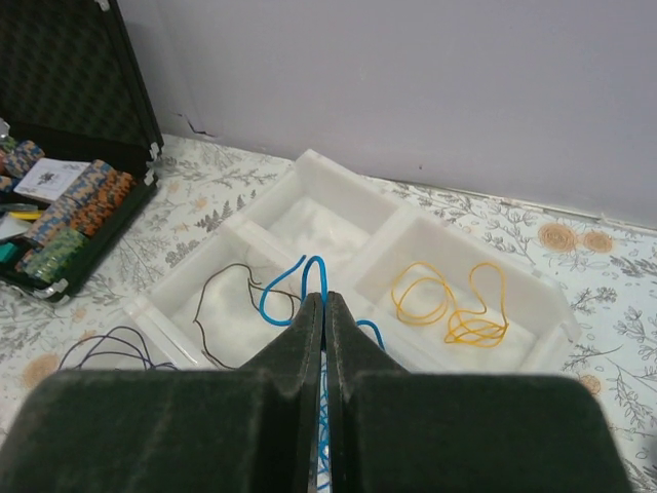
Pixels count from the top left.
(1) What's the depth to the spot at pixel 364,250, in centimeters? Answer in a sentence.
Solution: The spot at pixel 364,250 appears at a camera distance of 37 centimeters.
(2) Tell me the distance between the camera and the spot at pixel 229,115. [centimeters] Answer in a sentence.
Solution: Looking through the camera, the spot at pixel 229,115 is about 57 centimeters away.
(3) How far away from the viewer does the spot at pixel 217,236 sit, in centimeters? Answer in a sentence.
Solution: The distance from the camera to the spot at pixel 217,236 is 44 centimeters.
(4) From the camera, how far is the spot at pixel 269,318, in centimeters? Answer in a sentence.
Solution: Looking through the camera, the spot at pixel 269,318 is about 42 centimeters away.
(5) quick q: the spot at pixel 280,356 farther from cam than the spot at pixel 133,231? Write 1 for yes and 0 for no.
Solution: 0
(6) what is distance of the spot at pixel 35,39 to the camera
[centimeters] Answer in a sentence.
Solution: The camera sees the spot at pixel 35,39 at a depth of 50 centimeters.
